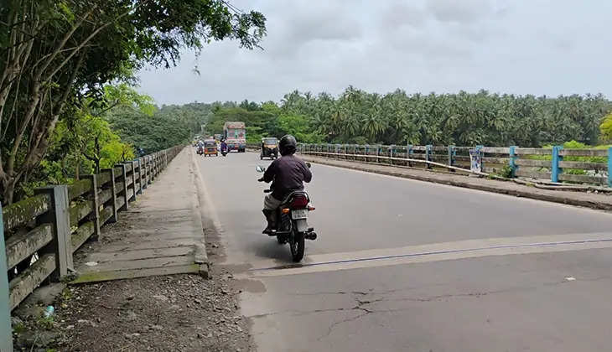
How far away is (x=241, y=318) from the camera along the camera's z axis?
435cm

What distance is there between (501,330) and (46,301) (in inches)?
160

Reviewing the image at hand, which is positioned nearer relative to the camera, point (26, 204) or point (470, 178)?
point (26, 204)

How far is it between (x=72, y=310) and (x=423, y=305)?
325 centimetres

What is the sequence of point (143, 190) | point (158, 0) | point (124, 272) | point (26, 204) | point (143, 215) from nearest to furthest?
point (26, 204)
point (124, 272)
point (158, 0)
point (143, 215)
point (143, 190)

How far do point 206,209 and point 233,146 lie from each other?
48.6 m

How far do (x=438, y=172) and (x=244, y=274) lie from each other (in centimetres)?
1566

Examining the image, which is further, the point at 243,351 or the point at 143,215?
the point at 143,215

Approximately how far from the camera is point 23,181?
26.2 feet

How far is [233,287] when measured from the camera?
530 centimetres

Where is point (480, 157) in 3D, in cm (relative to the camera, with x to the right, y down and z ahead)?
(648, -70, 1756)

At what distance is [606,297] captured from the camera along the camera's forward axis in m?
4.61

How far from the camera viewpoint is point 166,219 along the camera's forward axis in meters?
9.08

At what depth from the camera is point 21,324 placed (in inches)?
150

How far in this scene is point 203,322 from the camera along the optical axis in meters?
4.17

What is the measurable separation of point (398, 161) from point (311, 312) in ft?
71.4

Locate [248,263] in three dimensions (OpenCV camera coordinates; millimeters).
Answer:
(-769, 1173, 6344)

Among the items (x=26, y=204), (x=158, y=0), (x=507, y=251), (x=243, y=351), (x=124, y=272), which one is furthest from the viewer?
(x=158, y=0)

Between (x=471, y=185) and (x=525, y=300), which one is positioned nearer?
(x=525, y=300)

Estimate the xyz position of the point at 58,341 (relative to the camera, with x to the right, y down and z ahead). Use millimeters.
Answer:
(-1891, 1264, 3617)

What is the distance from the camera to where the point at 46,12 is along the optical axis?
4.06m

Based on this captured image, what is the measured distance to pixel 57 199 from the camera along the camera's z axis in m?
5.07

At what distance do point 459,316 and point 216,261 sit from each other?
3.43 metres
